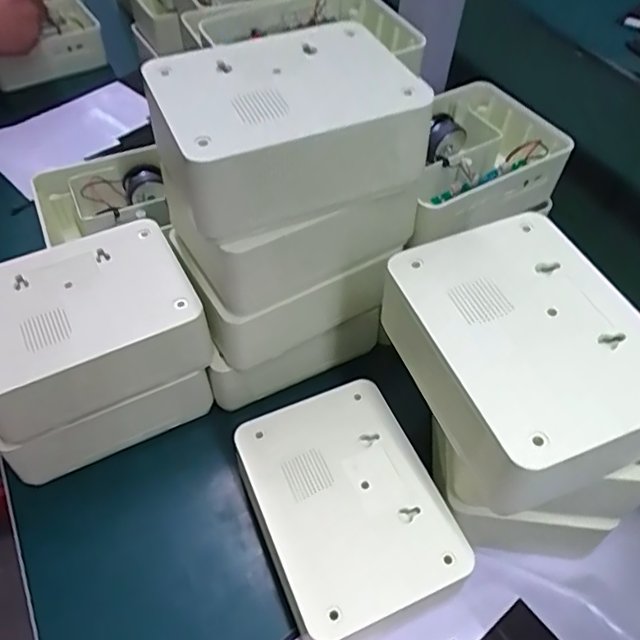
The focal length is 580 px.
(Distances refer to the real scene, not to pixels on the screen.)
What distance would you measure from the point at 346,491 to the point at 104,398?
0.534 feet

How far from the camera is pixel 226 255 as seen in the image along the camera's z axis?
32.1cm

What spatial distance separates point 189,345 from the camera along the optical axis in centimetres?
37.0

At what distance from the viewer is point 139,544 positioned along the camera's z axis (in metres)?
0.379

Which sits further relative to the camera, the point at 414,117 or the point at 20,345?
the point at 20,345

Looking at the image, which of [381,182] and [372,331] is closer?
[381,182]

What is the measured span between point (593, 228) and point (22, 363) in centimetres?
80.7

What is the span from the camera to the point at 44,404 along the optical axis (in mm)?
343

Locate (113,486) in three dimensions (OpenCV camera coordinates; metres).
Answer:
(-0.146, 0.118, 0.408)

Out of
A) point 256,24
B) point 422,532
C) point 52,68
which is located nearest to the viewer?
point 422,532

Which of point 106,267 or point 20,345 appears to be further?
point 106,267

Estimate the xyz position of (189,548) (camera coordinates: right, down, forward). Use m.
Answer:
(-0.085, 0.149, 0.377)

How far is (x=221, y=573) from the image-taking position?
36.8 centimetres

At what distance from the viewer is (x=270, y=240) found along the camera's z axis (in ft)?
1.059

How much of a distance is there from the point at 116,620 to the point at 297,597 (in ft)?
0.396

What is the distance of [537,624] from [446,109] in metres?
0.373

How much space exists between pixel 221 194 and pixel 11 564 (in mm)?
1062

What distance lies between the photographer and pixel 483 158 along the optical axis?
0.447 m

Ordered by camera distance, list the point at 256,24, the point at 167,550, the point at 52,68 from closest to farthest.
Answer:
the point at 167,550
the point at 256,24
the point at 52,68

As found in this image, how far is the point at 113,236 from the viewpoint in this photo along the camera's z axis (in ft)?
1.297

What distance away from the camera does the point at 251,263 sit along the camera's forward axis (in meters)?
0.325

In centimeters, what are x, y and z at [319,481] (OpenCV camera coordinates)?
(0.0, 9.8, 35.2)

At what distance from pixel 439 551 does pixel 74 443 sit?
244 mm
